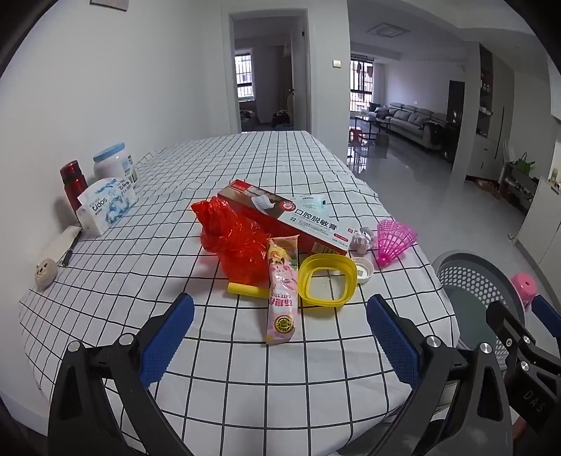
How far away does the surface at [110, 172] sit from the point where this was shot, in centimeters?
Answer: 49.7cm
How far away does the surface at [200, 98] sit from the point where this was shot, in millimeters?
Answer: 1601mm
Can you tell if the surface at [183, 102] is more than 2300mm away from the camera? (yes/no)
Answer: No
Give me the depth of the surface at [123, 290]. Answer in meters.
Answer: 0.266m
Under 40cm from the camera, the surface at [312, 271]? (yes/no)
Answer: Yes
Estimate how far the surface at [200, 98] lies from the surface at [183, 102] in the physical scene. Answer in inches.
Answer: 16.5in
